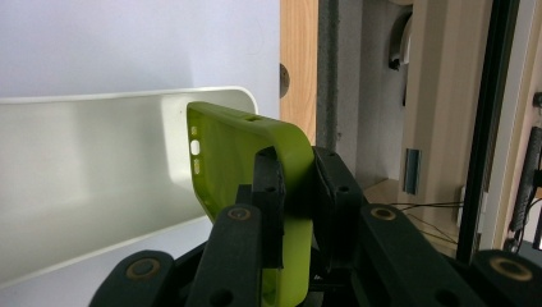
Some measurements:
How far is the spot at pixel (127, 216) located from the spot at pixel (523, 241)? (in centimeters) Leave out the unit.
179.4
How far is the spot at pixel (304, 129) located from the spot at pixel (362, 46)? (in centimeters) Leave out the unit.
132.1
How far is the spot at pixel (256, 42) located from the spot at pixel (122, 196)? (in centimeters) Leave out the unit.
22.1
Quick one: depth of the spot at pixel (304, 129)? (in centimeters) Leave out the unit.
43.6
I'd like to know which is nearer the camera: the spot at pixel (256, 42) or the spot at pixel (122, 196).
spot at pixel (122, 196)
